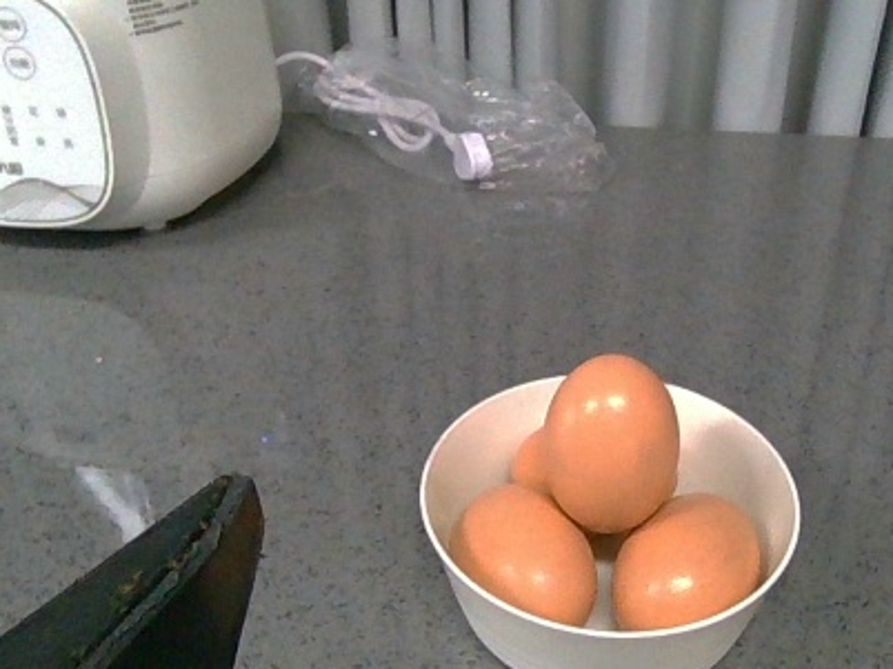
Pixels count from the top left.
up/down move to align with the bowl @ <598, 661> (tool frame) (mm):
down 139
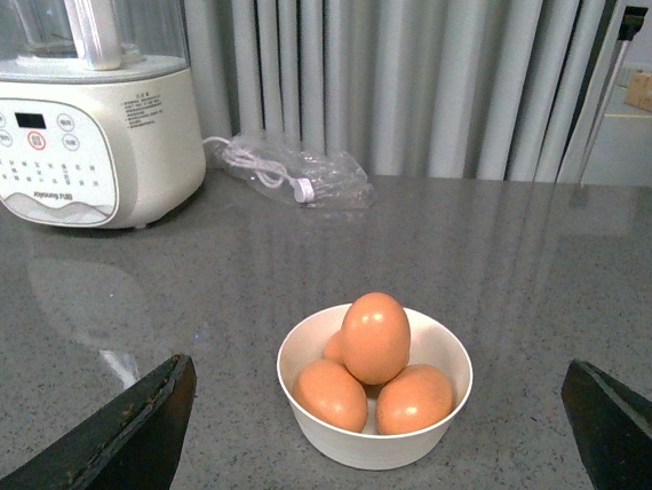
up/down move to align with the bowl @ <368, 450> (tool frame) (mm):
down 139
